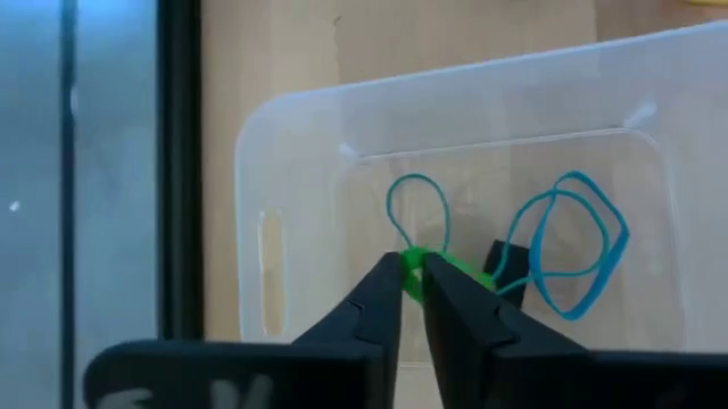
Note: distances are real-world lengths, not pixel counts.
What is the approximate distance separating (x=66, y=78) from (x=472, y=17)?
12.01 inches

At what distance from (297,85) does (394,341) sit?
7.74 inches

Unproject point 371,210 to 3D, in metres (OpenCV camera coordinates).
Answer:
(0.002, 0.001, 0.212)

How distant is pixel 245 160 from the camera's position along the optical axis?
0.144 m

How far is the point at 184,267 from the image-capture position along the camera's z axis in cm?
22.7

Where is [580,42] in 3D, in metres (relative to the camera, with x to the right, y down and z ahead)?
(0.112, -0.087, 0.191)

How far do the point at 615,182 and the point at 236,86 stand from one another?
229mm

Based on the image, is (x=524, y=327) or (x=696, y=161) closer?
(x=524, y=327)

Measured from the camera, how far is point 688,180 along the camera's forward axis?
0.174 metres

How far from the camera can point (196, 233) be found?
0.236 metres

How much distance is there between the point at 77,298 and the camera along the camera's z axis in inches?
10.50

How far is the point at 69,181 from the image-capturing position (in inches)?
10.87

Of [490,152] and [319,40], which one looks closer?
[490,152]

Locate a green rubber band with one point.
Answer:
[414,260]

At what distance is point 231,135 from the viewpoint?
240 mm

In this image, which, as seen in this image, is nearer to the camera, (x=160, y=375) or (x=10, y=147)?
(x=160, y=375)

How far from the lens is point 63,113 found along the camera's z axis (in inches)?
11.14

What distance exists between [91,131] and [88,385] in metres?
0.304
